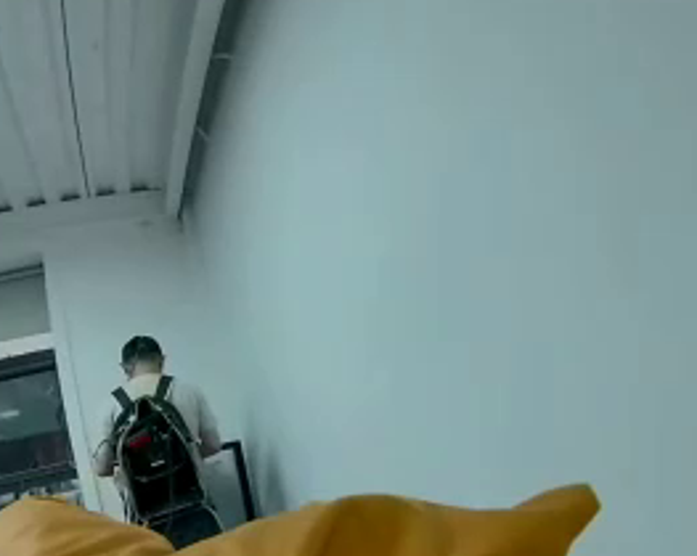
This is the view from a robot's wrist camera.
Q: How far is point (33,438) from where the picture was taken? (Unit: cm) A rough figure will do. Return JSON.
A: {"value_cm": 200}
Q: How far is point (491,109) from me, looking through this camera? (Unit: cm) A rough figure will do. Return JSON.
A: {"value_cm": 73}
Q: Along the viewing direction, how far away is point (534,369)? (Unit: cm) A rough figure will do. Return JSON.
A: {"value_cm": 64}
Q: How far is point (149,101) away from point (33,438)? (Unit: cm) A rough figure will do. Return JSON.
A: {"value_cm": 222}
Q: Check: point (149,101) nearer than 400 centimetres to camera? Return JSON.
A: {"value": true}
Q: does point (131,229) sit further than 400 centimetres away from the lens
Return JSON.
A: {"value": false}
